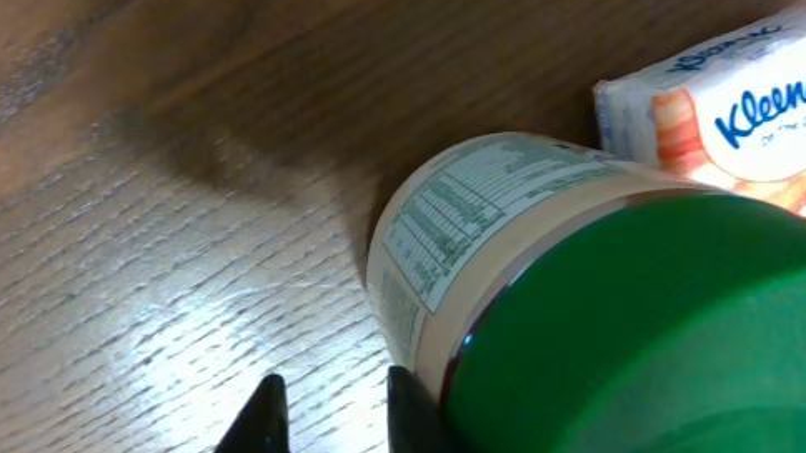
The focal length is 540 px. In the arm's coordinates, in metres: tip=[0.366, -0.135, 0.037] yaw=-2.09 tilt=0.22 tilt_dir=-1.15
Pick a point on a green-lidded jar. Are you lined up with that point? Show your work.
Green-lidded jar: pixel (597, 323)
Where the gripper would land: (301, 310)
Gap right in the picture ≈ 0.028 m
Gap up in the picture ≈ 0.030 m, after correcting for the viewing angle (in raw pixels, the point is below the landing spot)
Picture right, in the arm's axes = (cos(yaw), sin(yaw)) = (cos(-2.09), sin(-2.09)) = (-0.496, -0.868)
Picture up, in the arm's axes = (-sin(yaw), cos(yaw)) = (0.868, -0.496)
Move = gap right × picture right + gap up × picture up = 0.028 × (-0.496, -0.868) + 0.030 × (0.868, -0.496) = (0.012, -0.039) m
New position = tip + move = (0.366, -0.135) + (0.012, -0.039) = (0.378, -0.174) m
Length of the move = √(0.012² + (-0.039)²) = 0.041 m
Lined up (within 0.02 m)? 0.041 ≥ 0.02, so no
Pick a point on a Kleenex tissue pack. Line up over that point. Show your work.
Kleenex tissue pack: pixel (738, 109)
Where the gripper would land: (301, 310)
Gap right in the picture ≈ 0.084 m
Gap up in the picture ≈ 0.053 m
Picture right, in the arm's axes = (cos(yaw), sin(yaw)) = (cos(-2.09), sin(-2.09)) = (-0.496, -0.868)
Picture up, in the arm's axes = (-sin(yaw), cos(yaw)) = (0.868, -0.496)
Move = gap right × picture right + gap up × picture up = 0.084 × (-0.496, -0.868) + 0.053 × (0.868, -0.496) = (0.004, -0.099) m
New position = tip + move = (0.366, -0.135) + (0.004, -0.099) = (0.370, -0.234) m
Length of the move = √(0.004² + (-0.099)²) = 0.099 m
Lined up before the move (within 0.02 m)? 0.099 ≥ 0.02, so no
